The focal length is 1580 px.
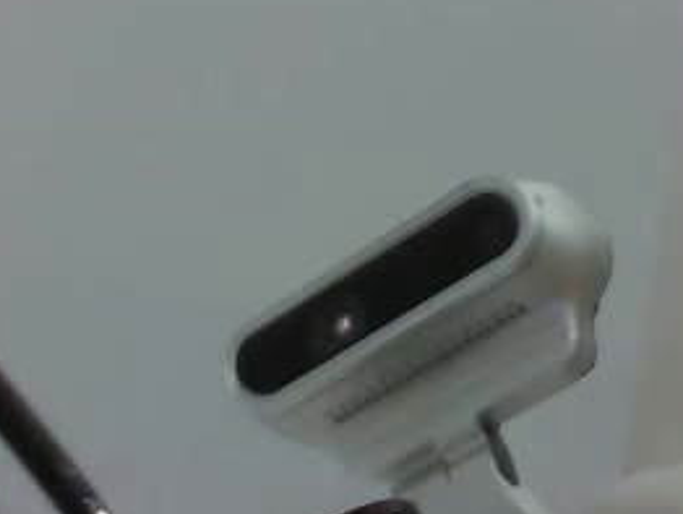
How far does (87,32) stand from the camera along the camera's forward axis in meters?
0.731

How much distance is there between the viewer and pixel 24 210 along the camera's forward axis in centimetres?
72.1

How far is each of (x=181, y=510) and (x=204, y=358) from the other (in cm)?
6.7

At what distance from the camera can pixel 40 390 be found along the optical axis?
71.2 cm

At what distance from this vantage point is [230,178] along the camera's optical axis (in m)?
0.722

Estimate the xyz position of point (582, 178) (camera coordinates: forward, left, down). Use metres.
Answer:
(0.724, -0.109, -0.036)

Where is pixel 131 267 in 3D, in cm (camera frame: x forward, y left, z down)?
(71.8, 9.5, 0.5)

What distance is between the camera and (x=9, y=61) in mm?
729

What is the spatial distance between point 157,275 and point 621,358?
0.212m

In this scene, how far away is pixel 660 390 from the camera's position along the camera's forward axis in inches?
67.40

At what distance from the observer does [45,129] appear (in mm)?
726

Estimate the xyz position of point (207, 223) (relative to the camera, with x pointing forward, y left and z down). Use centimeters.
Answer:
(72.0, 6.1, -1.5)

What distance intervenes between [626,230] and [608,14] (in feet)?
0.331

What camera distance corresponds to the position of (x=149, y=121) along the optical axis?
725 millimetres

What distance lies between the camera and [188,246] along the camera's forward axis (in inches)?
28.29

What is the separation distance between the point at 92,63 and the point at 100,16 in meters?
0.023
